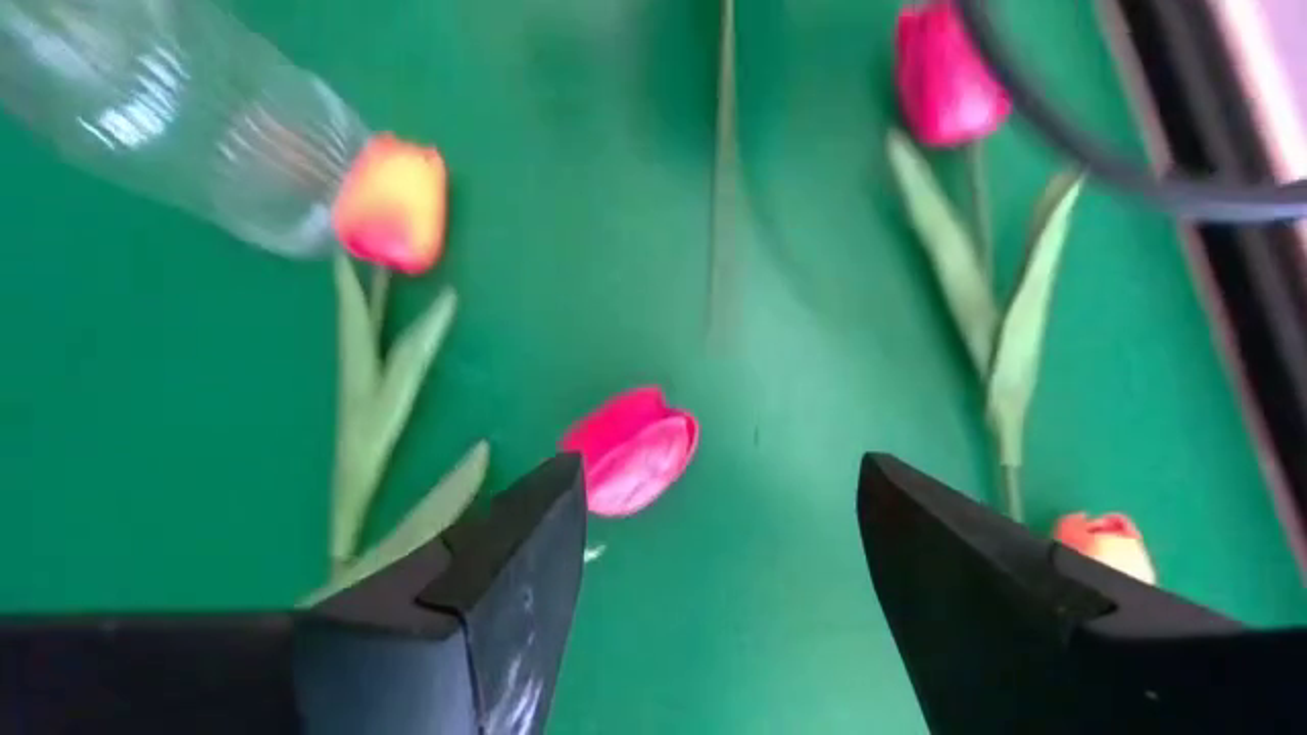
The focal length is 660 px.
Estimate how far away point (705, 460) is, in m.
0.252
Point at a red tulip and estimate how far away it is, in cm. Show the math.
Position in the image: (627, 450)
Endpoints: (601, 405), (663, 493)
Apparent span = √((663 − 601)² + (493 − 405)²) = 108 px
Physical span ≈ 4.0 cm
Depth = focal length × physical span / apparent span = 660 × 4.0 / 108 = 24.4 cm
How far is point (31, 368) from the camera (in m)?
0.273
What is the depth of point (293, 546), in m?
0.259
